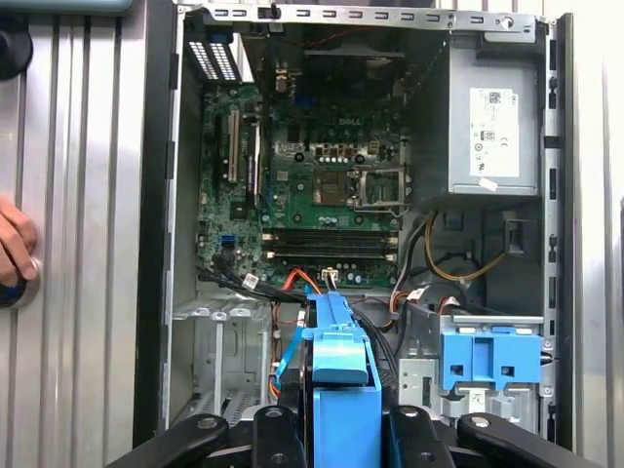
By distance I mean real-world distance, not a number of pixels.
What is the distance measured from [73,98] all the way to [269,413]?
1.750ft

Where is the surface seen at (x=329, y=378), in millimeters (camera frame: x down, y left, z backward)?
(45, -6, -125)

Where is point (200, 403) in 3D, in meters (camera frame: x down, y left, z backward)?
(0.183, 0.122, -0.428)

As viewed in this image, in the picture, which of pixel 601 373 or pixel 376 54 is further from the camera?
pixel 601 373

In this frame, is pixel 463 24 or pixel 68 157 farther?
pixel 68 157

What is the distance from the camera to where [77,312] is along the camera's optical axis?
486mm

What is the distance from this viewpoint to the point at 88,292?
485 millimetres

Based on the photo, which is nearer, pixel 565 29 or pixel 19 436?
pixel 565 29

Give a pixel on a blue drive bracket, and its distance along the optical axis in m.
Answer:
[492, 357], 0.316 m

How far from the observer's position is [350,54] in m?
0.335

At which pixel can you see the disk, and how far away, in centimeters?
[342,375], 12.4 centimeters

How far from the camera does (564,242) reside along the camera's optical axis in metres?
0.320

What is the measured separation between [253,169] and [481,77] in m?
0.230

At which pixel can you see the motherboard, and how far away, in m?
(322,185), 0.472 m

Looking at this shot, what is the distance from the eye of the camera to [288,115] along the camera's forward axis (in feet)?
1.559

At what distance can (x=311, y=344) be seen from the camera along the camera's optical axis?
0.146 metres

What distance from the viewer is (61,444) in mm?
478

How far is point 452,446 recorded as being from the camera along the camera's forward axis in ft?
0.361

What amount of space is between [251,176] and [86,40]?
31.7cm

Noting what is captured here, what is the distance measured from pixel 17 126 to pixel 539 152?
0.601 m
